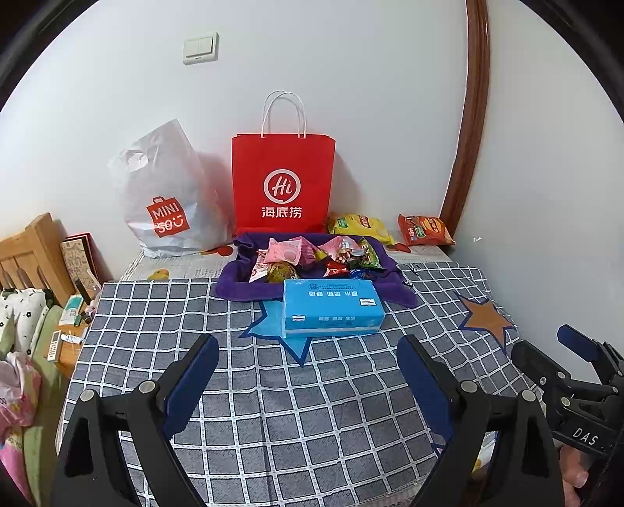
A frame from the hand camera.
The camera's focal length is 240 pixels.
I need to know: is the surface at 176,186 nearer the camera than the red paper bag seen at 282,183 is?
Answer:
Yep.
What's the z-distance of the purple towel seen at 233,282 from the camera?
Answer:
41.6 centimeters.
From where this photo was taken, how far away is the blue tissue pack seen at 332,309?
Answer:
35.4 centimeters.
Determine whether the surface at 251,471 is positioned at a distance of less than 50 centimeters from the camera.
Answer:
Yep.
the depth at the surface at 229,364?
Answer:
31.9 centimeters.
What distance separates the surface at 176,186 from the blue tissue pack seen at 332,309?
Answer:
39.7 centimeters.
